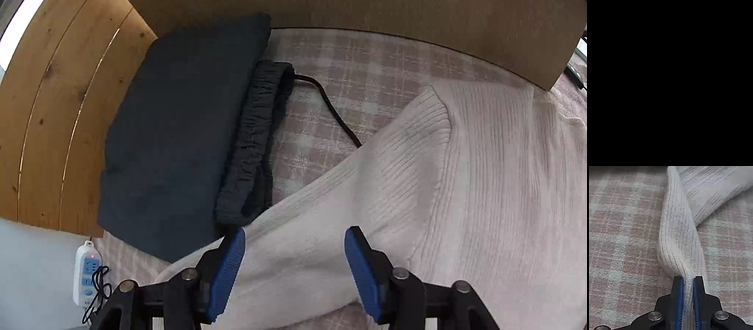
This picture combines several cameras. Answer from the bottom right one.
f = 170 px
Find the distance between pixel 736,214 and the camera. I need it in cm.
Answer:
21.4
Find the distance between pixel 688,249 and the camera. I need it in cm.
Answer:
16.2
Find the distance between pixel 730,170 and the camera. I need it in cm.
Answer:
23.1
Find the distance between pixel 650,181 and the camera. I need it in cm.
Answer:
21.8
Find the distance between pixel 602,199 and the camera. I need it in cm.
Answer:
19.8
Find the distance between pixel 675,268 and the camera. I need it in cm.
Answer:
14.6
